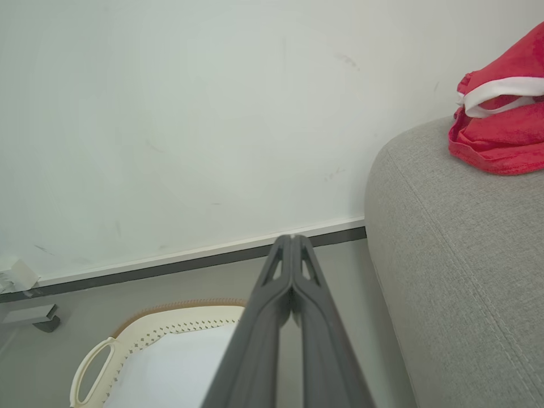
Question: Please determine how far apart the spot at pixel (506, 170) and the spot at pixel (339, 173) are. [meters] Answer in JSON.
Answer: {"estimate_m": 0.390}

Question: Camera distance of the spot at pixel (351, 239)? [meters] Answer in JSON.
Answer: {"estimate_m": 0.723}

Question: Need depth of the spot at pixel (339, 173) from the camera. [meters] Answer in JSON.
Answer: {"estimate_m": 0.625}

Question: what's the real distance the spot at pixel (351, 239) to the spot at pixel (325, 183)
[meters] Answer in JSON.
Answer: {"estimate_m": 0.188}

